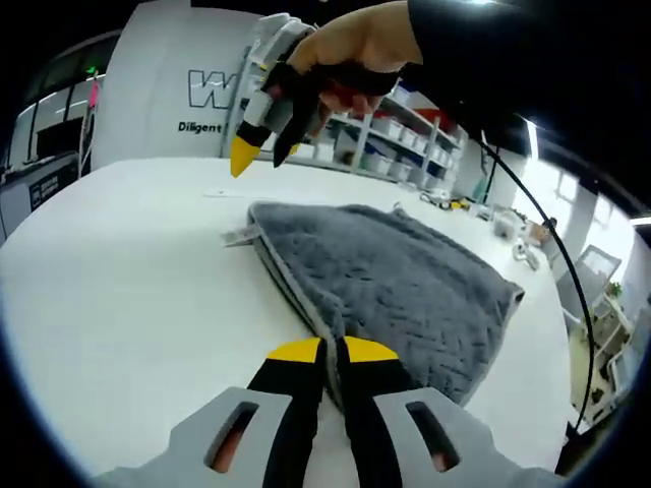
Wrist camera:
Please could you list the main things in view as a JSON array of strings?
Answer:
["grey cloth", "white table", "yellow-tipped gripper jaws", "hand holding a second gripper", "black cable", "white wall with lettering", "shelves with bins", "small white tag"]
Based on this photo, what's the distance between the small white tag at pixel (236,236) and the lettered wall at pixel (203,96)?
Answer:
~279 centimetres.
How far is it from the surface at (425,93) over to the surface at (429,132)?
Answer:
~96 centimetres.
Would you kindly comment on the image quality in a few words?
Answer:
Bright, slightly soft, with wide-angle distortion.
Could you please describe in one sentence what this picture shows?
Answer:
A wrist or gripper camera view shows yellow-tipped jaws pinching the edge of a folded grey cloth on a white table, while a hand holds another yellow-tipped gripper above it in a workshop-like room.
For the log: distance between the surface at (240,366) and the surface at (348,148)?
Answer:
~374 centimetres.
I'd like the distance from the camera to the lettered wall at pixel (203,96).
Answer:
~184 centimetres.
